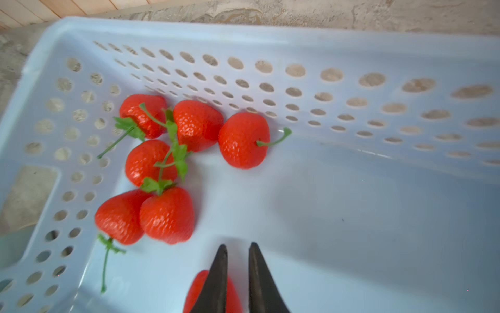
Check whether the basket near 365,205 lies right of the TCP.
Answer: yes
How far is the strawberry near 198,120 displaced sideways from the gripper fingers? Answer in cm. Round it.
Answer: Something like 3 centimeters to the left.
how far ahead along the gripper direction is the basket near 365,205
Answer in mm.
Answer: 29 millimeters or so.
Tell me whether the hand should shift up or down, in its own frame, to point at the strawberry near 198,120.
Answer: Shift up.
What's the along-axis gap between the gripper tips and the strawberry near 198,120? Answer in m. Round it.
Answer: Estimated 0.06 meters.
